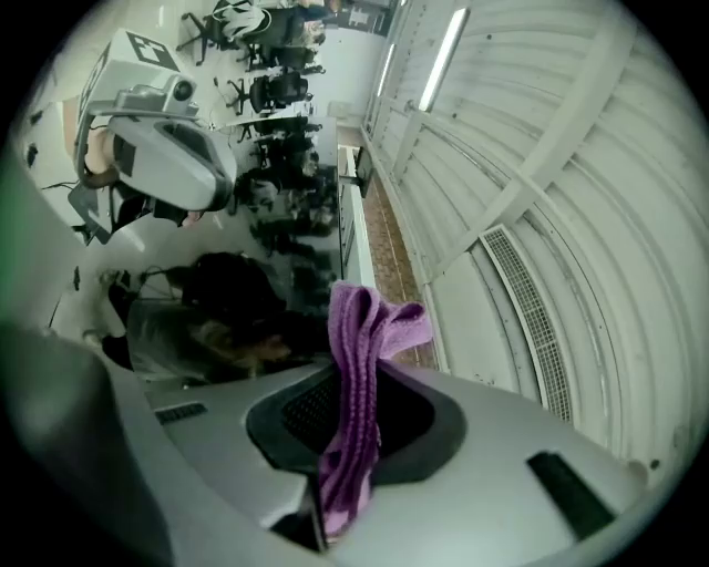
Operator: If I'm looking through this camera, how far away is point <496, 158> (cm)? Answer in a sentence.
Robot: The camera is separated from point <496, 158> by 88.7 cm.
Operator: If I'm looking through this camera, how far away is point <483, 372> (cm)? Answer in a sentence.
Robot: The camera is separated from point <483, 372> by 73.5 cm.
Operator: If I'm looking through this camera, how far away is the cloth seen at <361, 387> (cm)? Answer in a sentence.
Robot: The camera is separated from the cloth seen at <361, 387> by 8.2 cm.
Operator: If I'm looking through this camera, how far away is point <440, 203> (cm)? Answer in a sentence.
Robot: The camera is separated from point <440, 203> by 162.5 cm.
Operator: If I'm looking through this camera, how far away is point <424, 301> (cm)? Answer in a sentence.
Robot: The camera is separated from point <424, 301> by 134.2 cm.
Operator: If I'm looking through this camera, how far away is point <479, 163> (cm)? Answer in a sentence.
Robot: The camera is separated from point <479, 163> by 106.5 cm.
